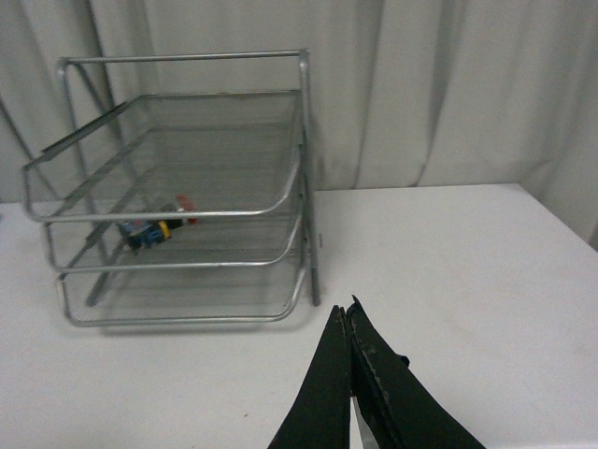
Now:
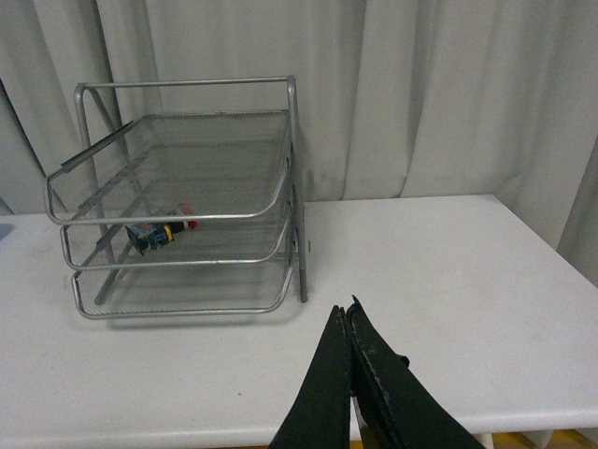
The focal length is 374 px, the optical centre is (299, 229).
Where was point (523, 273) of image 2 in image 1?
[559, 274]
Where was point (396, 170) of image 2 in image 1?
[415, 157]
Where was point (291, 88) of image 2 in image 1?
[303, 64]
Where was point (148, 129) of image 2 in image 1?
[143, 111]
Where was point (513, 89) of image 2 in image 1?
[549, 67]
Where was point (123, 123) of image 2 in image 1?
[116, 103]
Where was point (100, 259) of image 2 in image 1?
[88, 259]
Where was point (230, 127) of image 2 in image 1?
[234, 109]
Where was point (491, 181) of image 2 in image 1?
[518, 169]
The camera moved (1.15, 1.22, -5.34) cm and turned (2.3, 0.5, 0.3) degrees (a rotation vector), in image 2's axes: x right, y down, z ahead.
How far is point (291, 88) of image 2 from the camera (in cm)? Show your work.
Match in image 1: (303, 64)
Lens distortion: small
Corrected for the turn = (303, 64) rotated by (-2.3, -0.5, -0.3) degrees = (299, 82)
Disparity in x = 299 - 291 = 8 px, too small to triangulate
Depth ≈ 45.6 cm
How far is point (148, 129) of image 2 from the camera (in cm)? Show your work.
Match in image 1: (143, 111)
Lens distortion: small
Corrected for the turn = (143, 111) rotated by (-2.3, -0.5, -0.3) degrees = (140, 128)
Disparity in x = 140 - 148 = -8 px, too small to triangulate
Depth ≈ 64.4 cm
